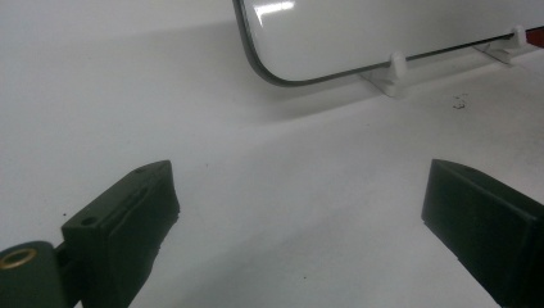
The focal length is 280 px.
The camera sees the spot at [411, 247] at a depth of 149 mm.
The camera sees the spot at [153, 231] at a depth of 77 mm.
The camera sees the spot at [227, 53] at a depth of 257 mm.
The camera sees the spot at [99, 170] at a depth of 163 mm.
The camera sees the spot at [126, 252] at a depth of 65 mm.
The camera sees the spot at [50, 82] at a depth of 208 mm.
